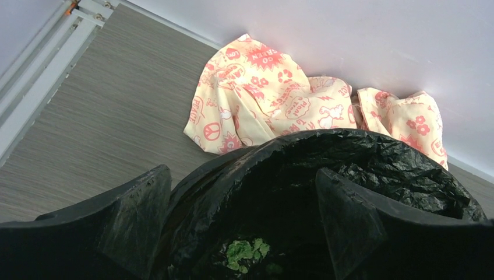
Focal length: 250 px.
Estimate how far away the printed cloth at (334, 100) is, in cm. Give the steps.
Real size ≈ 37.6 cm
Opposite edges: (195, 92), (436, 106)
Size in pixels = √((436 − 195)² + (106 − 92)²) = 241 px
Depth = focal length × real size ÷ size in pixels = 250 × 37.6 ÷ 241 = 39.0 cm
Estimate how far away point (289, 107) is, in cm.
39.4
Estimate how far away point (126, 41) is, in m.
0.398
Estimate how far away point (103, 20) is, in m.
0.413
